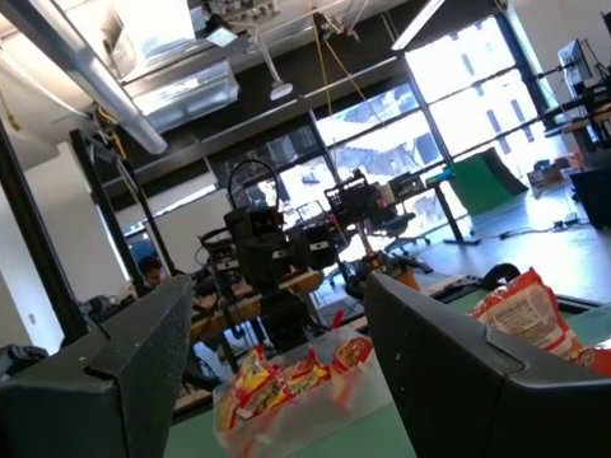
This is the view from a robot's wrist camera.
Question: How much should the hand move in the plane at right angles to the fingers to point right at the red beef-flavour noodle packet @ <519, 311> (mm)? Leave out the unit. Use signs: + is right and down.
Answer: [+247, +156]

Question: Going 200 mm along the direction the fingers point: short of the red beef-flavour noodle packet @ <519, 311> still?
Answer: Yep

